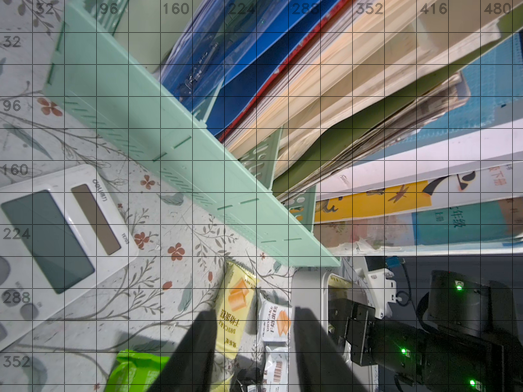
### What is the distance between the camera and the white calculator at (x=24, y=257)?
about 12.3 centimetres

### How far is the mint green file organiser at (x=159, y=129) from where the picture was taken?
about 15.6 centimetres

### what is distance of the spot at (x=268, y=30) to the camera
about 13.2 centimetres

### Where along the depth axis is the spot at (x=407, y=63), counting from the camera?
about 15.1 centimetres

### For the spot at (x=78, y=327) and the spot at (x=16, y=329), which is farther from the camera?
the spot at (x=78, y=327)

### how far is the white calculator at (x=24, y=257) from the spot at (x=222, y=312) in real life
about 16.1 centimetres

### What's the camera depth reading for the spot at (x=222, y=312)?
about 22.3 centimetres

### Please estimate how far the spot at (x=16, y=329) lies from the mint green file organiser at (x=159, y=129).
about 13.7 centimetres

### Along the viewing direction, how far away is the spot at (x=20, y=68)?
about 14.5 centimetres

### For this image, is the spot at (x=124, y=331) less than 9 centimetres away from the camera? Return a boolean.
false

